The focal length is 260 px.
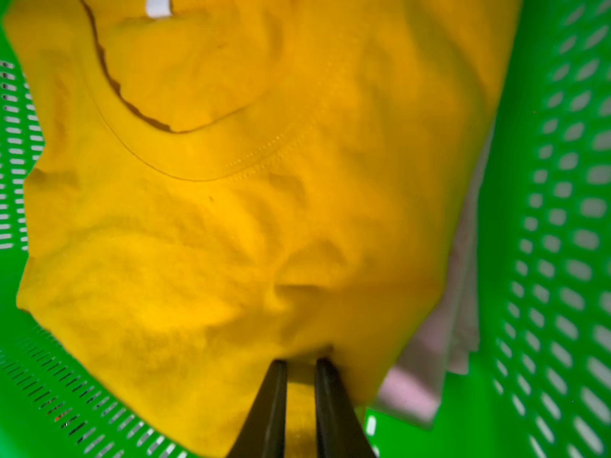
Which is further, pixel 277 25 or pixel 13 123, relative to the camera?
pixel 13 123

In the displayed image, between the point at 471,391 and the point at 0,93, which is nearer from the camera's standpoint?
the point at 471,391

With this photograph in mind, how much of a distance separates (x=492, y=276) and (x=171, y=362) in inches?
5.95

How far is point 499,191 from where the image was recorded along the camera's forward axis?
0.347 ft

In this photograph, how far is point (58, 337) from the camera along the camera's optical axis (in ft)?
0.51

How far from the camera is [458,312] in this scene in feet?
0.38

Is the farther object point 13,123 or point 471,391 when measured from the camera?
point 13,123

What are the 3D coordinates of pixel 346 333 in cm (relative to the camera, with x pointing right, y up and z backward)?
(1.5, -3.6, -9.5)

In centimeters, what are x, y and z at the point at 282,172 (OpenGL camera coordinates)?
(-0.9, 2.0, -9.9)

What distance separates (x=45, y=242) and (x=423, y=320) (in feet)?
0.73

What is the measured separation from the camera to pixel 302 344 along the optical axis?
0.10 metres

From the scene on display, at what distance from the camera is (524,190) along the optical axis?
10.1 cm

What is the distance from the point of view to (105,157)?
0.13 metres

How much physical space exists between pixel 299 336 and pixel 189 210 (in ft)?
0.22

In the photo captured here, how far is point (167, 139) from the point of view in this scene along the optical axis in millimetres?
109

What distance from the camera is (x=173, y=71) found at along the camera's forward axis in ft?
0.35

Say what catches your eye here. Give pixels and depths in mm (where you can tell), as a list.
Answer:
- pink t-shirt [422,376]
- yellow t-shirt [243,197]: 102 mm

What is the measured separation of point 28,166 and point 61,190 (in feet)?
0.24
